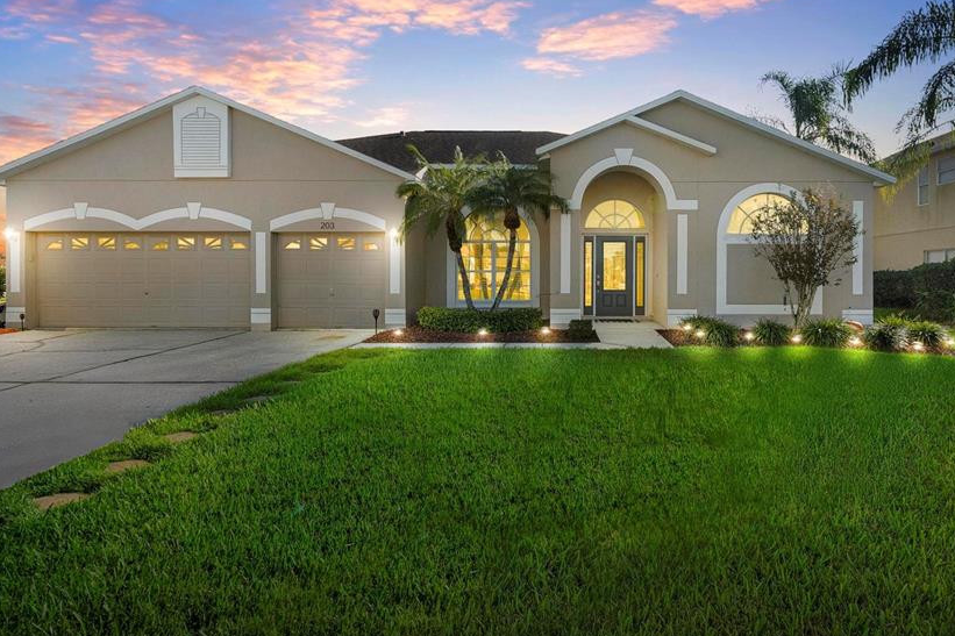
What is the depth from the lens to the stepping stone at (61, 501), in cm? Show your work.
Edge pixels: (35, 505), (88, 493)
Real span across the view ≈ 35.9 cm
Apparent span = sqrt((88 - 35)^2 + (505 - 493)^2) = 54 px
Focal length ≈ 610 px
Distance = focal length * real span / apparent span = 610 * 35.9 / 54 = 405.5 cm
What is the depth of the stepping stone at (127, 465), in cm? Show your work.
Edge pixels: (106, 469), (148, 462)
Real span across the view ≈ 32.8 cm
Apparent span = sqrt((148 - 106)^2 + (469 - 462)^2) = 43 px
Distance = focal length * real span / apparent span = 610 * 32.8 / 43 = 465.3 cm
